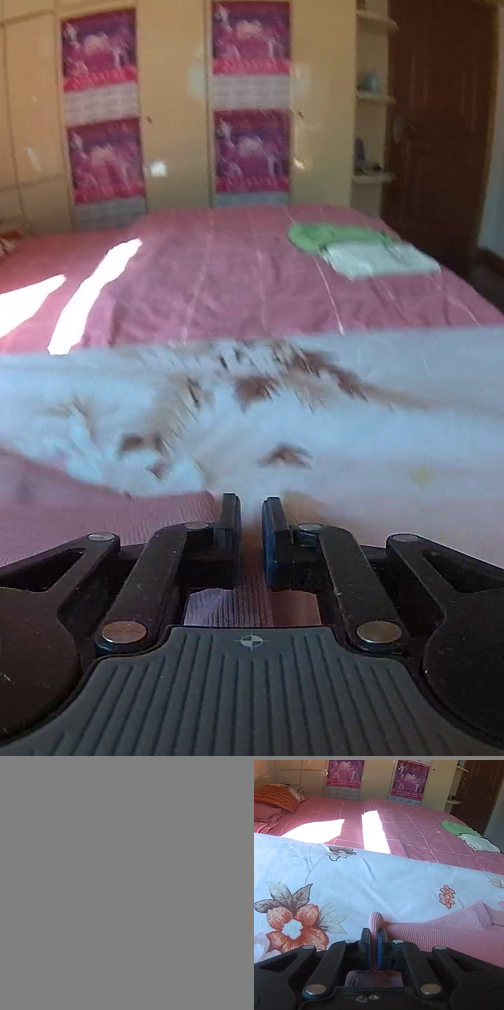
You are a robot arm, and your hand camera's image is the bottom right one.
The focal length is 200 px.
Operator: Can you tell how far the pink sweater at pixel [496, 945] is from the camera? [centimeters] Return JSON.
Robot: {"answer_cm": 17}
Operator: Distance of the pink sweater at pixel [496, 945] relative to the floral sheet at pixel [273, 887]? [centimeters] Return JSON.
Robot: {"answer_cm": 23}
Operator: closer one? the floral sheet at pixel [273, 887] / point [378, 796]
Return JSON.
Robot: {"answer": "floral sheet at pixel [273, 887]"}
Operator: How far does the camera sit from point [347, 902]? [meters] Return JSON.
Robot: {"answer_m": 0.18}
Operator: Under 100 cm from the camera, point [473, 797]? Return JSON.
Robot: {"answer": false}
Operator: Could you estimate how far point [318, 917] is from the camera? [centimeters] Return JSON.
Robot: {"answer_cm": 16}
